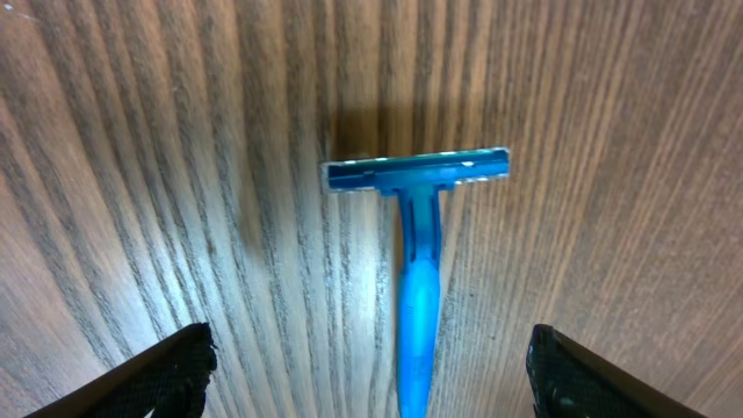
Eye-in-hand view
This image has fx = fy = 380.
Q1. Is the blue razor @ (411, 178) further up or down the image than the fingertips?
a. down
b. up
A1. b.

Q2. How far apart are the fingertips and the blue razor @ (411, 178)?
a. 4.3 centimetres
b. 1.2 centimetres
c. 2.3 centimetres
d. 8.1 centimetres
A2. a.

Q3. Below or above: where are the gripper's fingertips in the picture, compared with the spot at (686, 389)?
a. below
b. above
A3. b.

